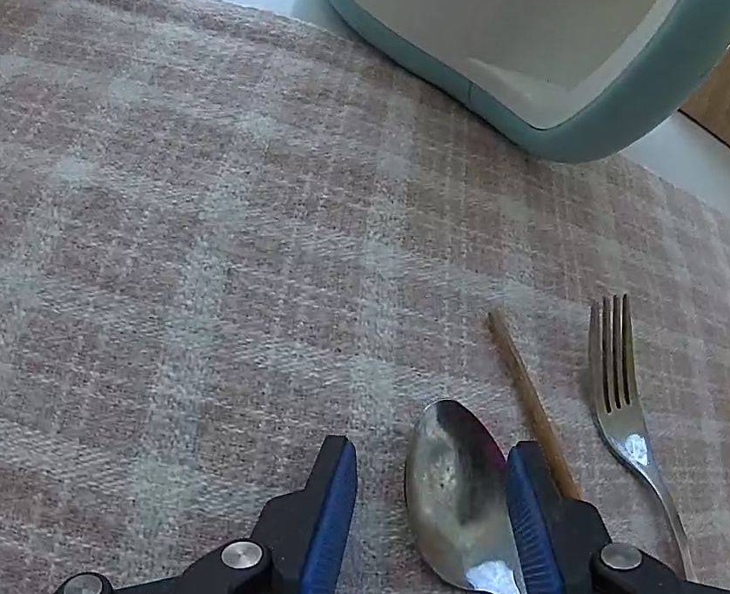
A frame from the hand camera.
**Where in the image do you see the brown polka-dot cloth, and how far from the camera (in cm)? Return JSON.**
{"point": null, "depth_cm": null}

